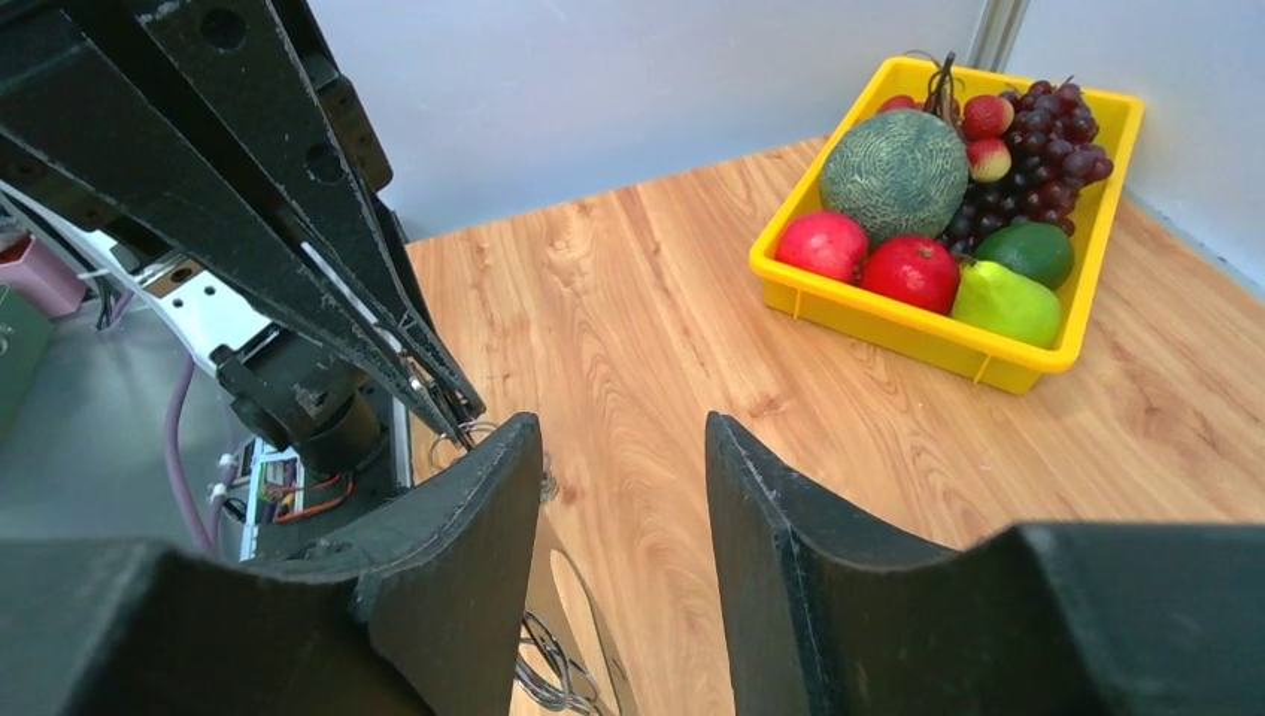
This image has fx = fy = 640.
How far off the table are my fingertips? 30.6 centimeters
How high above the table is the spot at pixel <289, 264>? 33.9 centimeters
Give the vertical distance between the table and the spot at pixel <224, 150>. 36.3 centimeters
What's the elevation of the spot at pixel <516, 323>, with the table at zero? 0.0 centimeters
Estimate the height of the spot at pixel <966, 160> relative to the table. 9.8 centimeters
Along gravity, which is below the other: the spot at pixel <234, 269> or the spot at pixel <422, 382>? the spot at pixel <422, 382>
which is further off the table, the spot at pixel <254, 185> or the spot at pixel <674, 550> the spot at pixel <254, 185>
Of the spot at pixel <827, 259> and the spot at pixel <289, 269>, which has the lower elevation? the spot at pixel <827, 259>
